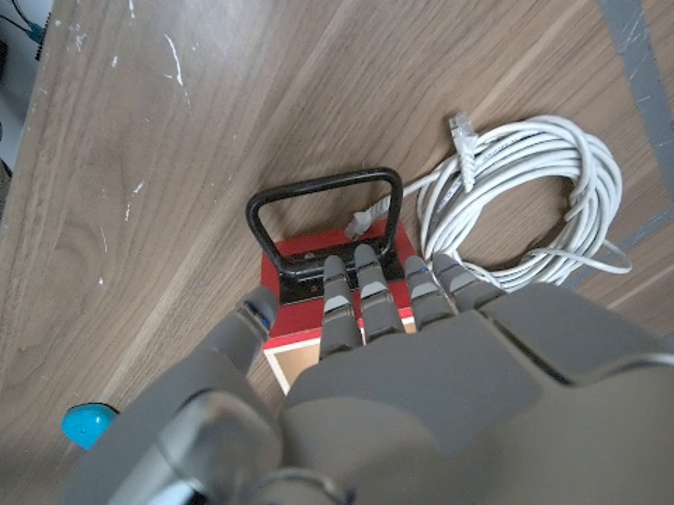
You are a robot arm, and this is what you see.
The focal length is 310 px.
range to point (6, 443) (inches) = 14.3
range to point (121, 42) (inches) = 6.6
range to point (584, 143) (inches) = 8.4
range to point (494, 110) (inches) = 8.5
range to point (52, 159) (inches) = 7.7
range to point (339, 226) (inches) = 10.0
